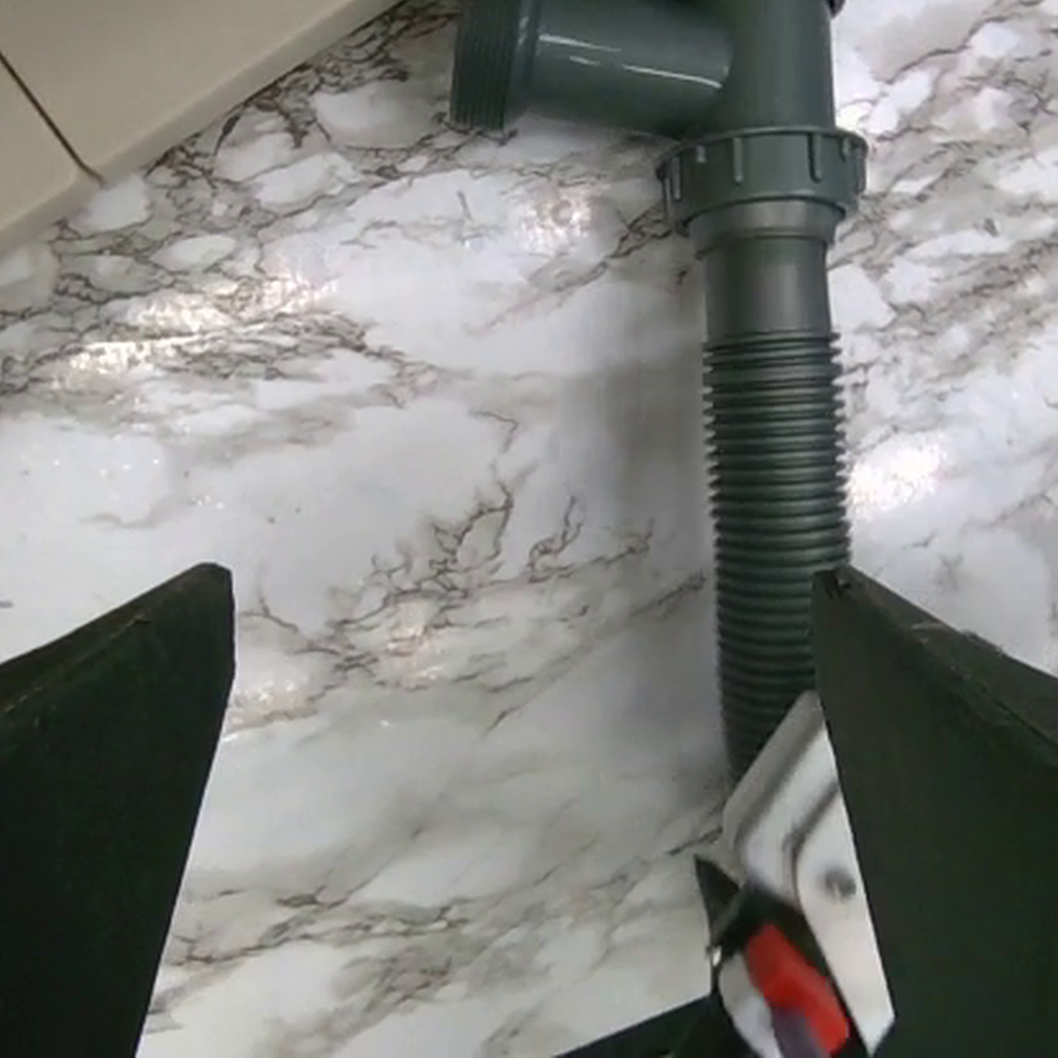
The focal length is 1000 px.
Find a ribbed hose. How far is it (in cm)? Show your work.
Location: (773, 382)
Opposite edges: (716, 557), (846, 550)
Apparent size = √((846 - 716)² + (557 - 550)²) = 130 px
Physical size ≈ 4.1 cm
Depth = focal length · physical size / apparent size = 1000 · 4.1 / 130 = 31.5 cm
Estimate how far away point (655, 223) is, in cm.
37.0
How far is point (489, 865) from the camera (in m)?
0.38
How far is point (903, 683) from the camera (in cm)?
10.8
